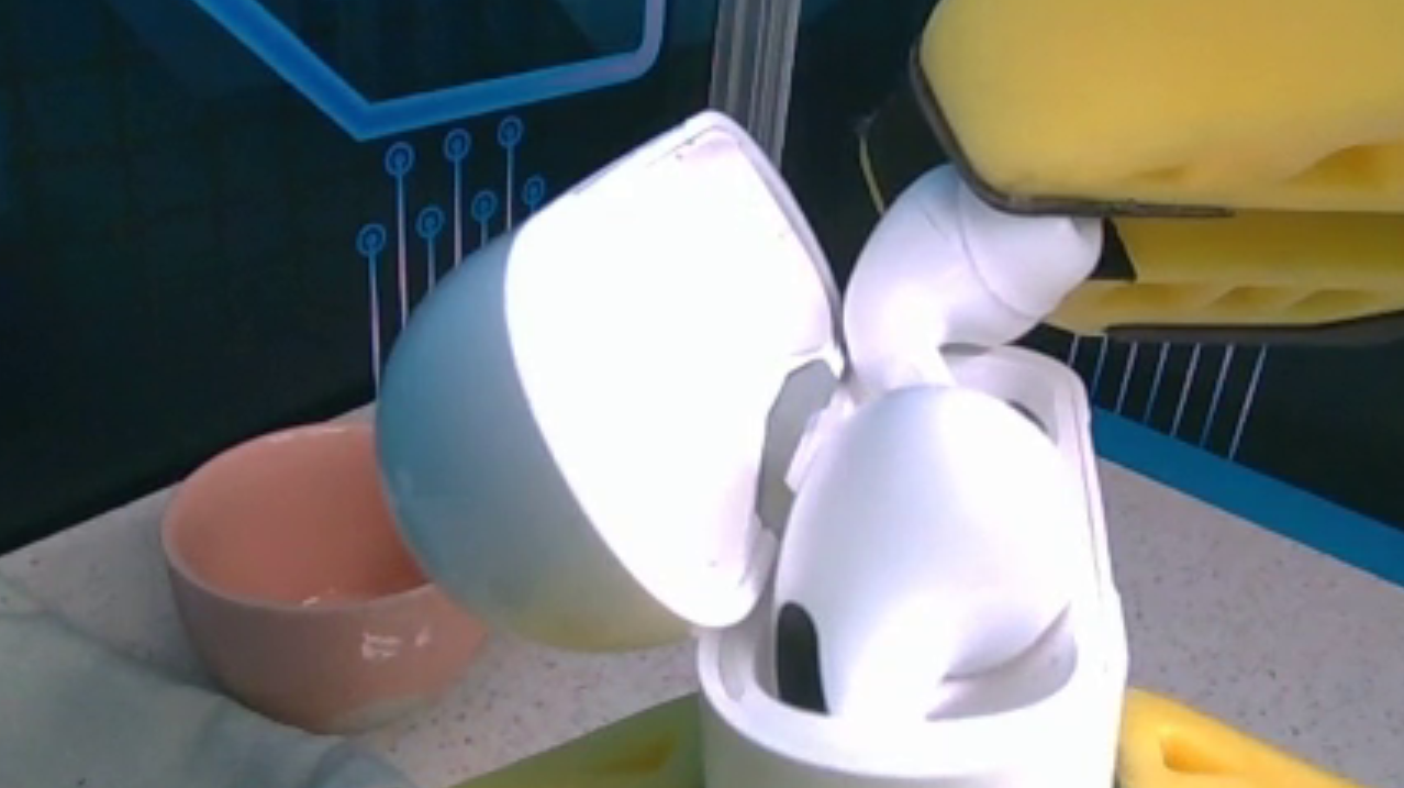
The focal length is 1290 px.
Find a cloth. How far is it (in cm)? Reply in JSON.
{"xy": [8, 740], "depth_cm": 40.9}
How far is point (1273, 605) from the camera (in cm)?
62.2
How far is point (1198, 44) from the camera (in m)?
0.09
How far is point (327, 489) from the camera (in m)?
0.50
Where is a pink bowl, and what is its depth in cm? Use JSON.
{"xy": [314, 618], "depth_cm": 41.1}
